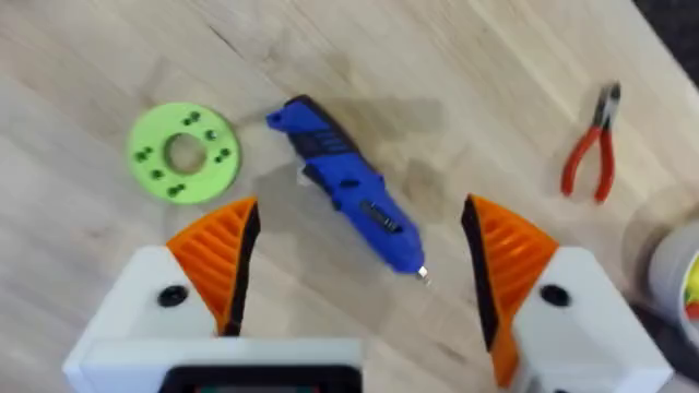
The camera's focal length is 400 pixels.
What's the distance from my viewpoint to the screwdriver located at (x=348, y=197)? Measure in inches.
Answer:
14 in
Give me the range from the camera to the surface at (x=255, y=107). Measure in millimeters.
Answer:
368 mm
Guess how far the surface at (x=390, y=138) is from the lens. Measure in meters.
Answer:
0.40 m
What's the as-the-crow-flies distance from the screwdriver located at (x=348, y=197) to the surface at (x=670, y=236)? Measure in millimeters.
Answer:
387 mm
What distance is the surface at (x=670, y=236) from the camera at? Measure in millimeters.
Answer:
462 mm
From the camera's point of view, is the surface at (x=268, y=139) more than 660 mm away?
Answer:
no
